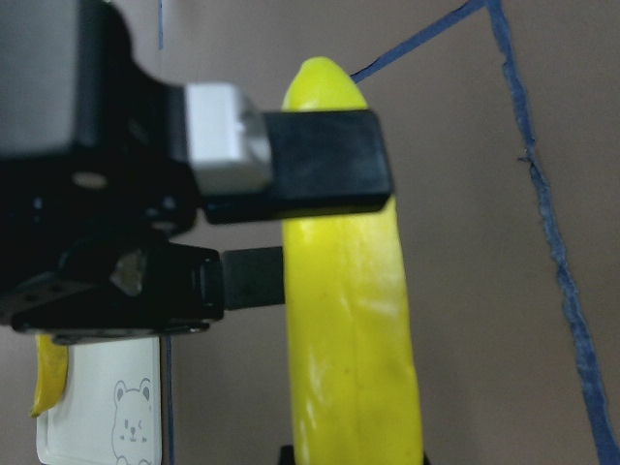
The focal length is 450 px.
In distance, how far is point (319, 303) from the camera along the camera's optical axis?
118 millimetres

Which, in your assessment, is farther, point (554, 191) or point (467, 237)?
point (467, 237)

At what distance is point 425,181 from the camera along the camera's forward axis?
0.293 meters

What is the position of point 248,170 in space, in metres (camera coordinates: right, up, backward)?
(-0.012, 0.011, -0.083)

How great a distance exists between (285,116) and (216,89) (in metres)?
0.016

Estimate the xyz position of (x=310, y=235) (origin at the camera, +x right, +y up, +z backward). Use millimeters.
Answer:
(0, -1, -122)

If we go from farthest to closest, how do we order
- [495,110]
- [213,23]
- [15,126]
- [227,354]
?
[213,23]
[227,354]
[495,110]
[15,126]

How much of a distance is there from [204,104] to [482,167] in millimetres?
221

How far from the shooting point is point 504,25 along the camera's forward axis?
26.9cm

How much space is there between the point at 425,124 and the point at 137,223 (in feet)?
0.816

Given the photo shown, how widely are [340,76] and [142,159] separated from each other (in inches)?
3.36

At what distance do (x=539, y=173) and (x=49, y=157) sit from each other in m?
0.243

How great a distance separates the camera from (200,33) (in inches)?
20.50

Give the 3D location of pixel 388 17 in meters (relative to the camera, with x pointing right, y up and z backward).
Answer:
(0.057, 0.157, -0.330)

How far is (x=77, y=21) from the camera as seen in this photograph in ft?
0.234

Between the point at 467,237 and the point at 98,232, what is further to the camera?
the point at 467,237

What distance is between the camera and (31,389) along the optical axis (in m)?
0.783

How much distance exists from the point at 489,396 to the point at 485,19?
0.225m

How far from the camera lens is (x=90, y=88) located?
7.0 cm

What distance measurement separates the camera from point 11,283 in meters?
0.100

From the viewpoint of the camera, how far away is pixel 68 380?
66.4 cm

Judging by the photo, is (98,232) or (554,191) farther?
(554,191)

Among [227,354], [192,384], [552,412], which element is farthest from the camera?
[192,384]
